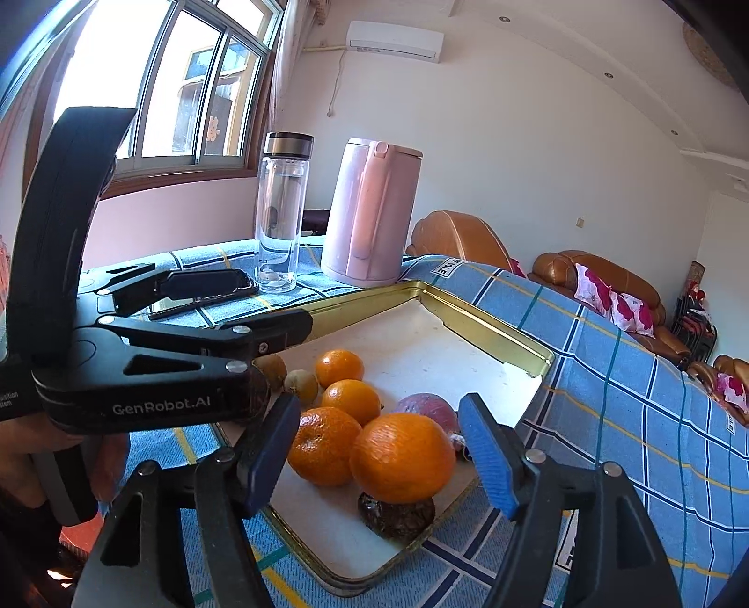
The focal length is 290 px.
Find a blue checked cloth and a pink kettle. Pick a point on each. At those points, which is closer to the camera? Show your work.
Blue checked cloth: at (609, 400), depth ≈ 26.6 cm
Pink kettle: at (378, 178), depth ≈ 32.1 cm
Compare the depths: 26.6 < 32.1
Answer: blue checked cloth
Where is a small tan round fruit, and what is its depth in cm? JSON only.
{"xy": [300, 383], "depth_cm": 19.5}
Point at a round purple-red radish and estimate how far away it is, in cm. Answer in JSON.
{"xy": [427, 404], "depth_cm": 16.2}
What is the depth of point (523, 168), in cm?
206.3
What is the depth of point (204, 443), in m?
0.157
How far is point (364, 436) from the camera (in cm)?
12.7
